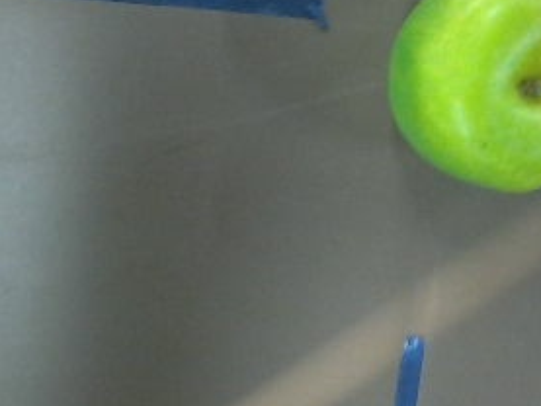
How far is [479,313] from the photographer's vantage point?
0.437m

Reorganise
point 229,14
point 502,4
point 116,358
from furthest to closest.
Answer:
1. point 116,358
2. point 229,14
3. point 502,4

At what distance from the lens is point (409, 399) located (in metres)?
0.443

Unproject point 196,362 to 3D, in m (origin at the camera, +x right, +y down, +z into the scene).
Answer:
(-0.035, 0.076, 0.428)

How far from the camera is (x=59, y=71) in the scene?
0.392m

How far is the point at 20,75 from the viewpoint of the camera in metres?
0.391

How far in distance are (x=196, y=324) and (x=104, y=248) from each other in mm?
56

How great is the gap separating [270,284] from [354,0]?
0.134 meters

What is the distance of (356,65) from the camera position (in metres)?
0.405

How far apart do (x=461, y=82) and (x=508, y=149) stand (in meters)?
0.032

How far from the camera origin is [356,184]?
0.417 metres

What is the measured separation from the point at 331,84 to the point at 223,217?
0.077 m

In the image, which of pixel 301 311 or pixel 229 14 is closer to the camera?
pixel 229 14

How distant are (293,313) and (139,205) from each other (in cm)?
8.9

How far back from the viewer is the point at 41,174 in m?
0.401

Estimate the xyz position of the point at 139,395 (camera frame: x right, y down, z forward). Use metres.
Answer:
(-0.062, 0.091, 0.429)

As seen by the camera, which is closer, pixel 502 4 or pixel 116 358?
pixel 502 4

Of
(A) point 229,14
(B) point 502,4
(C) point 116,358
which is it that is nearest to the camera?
(B) point 502,4

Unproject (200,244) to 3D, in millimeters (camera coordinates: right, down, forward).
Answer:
(-32, 19, 416)

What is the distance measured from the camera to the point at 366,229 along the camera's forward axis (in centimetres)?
42.2

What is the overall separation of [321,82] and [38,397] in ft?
0.647

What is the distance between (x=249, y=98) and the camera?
0.403 meters

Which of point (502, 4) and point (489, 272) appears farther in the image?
point (489, 272)
